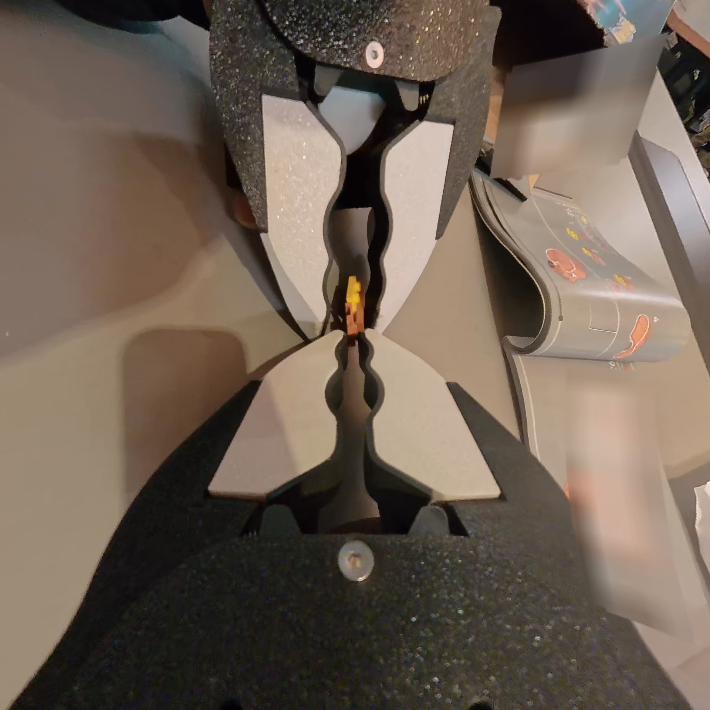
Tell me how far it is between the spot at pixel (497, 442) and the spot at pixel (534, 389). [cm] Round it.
Estimated: 14 centimetres.
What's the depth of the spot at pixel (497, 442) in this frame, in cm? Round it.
8 centimetres from the camera.
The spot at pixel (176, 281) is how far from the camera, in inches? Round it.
That's 5 inches.
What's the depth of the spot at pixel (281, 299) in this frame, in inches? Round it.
6 inches.
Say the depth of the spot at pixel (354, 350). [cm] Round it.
16 centimetres.
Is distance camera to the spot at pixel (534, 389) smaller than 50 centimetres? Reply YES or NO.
YES
